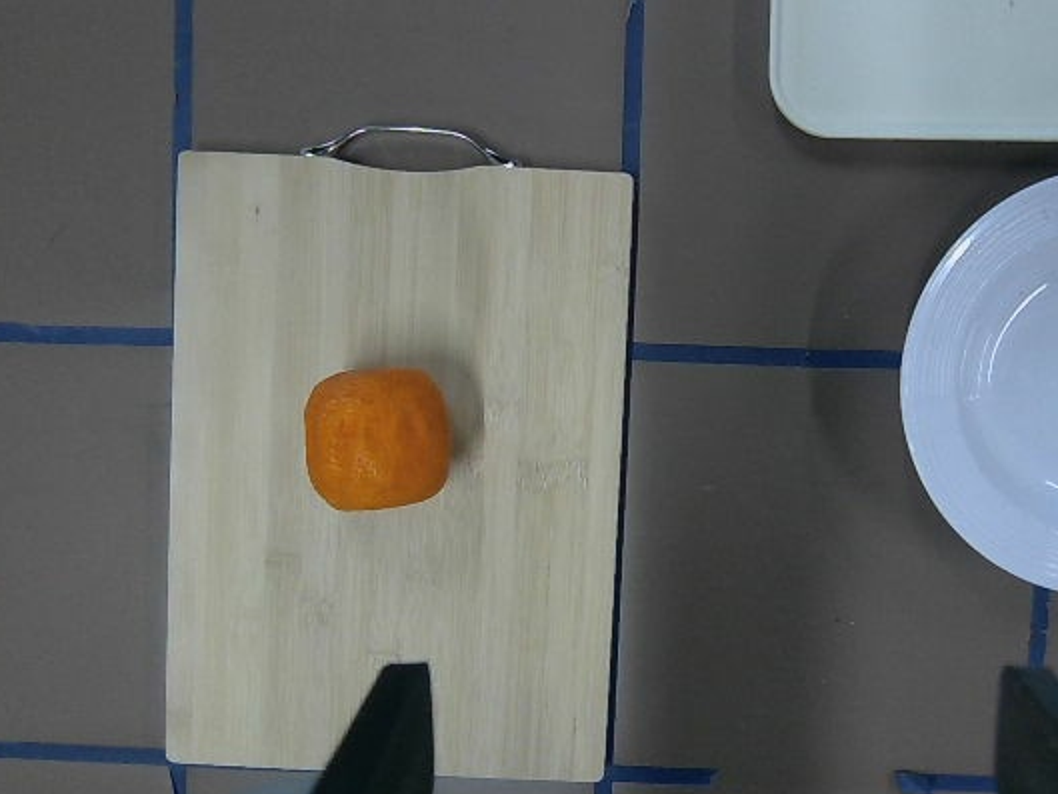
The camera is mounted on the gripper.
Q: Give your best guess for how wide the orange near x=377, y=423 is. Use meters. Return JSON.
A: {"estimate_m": 0.070}
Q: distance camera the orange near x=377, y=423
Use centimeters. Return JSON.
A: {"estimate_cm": 44.9}
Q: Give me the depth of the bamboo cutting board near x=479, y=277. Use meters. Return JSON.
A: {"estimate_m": 0.504}
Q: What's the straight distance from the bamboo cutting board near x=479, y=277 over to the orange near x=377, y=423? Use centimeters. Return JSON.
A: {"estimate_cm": 10.3}
